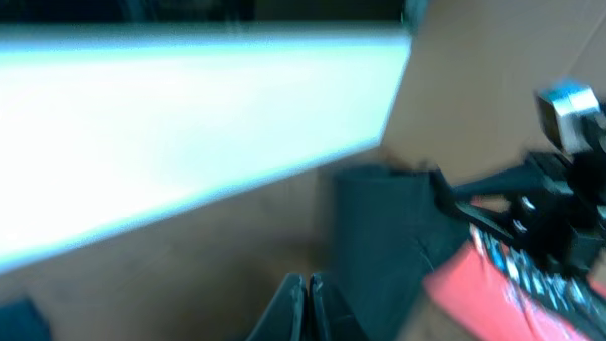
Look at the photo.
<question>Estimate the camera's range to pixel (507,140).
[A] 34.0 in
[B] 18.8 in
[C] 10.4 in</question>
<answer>[A] 34.0 in</answer>
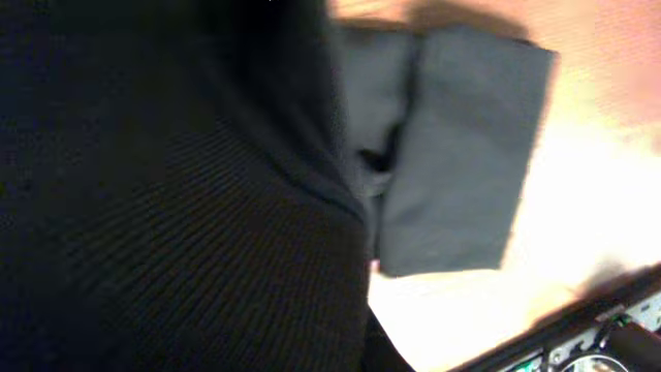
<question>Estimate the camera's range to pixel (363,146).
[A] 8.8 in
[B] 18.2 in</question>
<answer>[A] 8.8 in</answer>
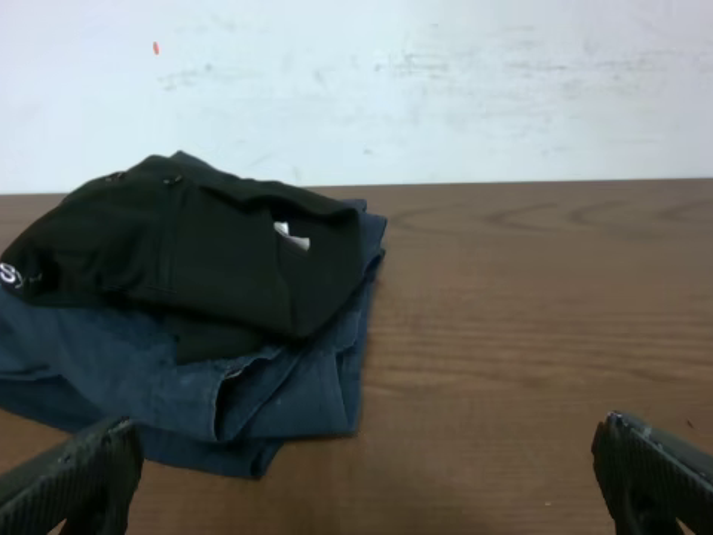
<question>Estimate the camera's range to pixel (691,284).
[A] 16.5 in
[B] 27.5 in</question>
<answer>[A] 16.5 in</answer>
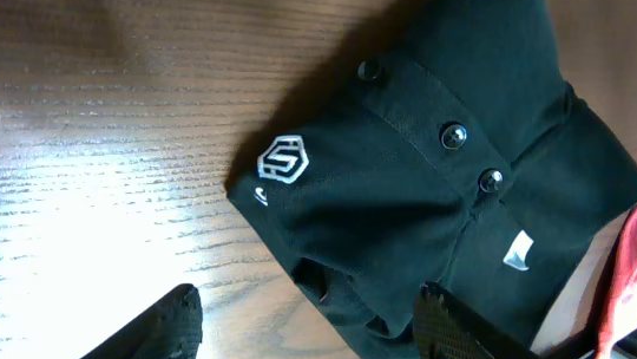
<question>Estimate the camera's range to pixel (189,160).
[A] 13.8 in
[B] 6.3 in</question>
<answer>[B] 6.3 in</answer>
